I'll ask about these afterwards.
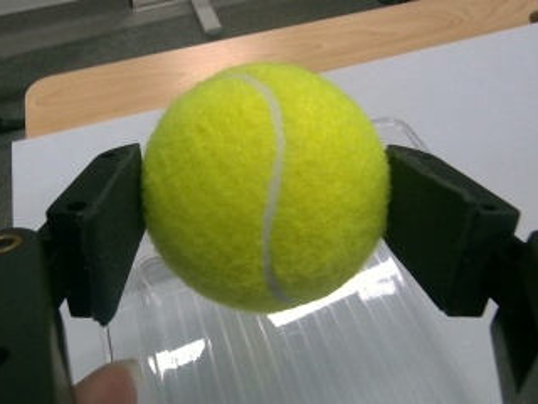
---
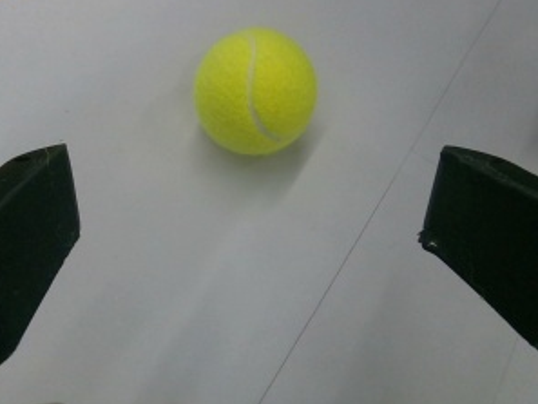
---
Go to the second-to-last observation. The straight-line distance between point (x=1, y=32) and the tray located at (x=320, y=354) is 181.6 cm.
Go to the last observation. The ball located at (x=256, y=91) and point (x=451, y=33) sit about 19.8 cm from each other.
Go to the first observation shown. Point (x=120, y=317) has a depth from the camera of 19.4 cm.
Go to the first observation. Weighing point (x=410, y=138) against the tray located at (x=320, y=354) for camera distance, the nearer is the tray located at (x=320, y=354).
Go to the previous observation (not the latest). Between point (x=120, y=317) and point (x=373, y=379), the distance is 13.8 cm.
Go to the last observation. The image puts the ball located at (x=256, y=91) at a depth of 18.4 cm.
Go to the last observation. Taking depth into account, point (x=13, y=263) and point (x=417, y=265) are 20.4 cm apart.
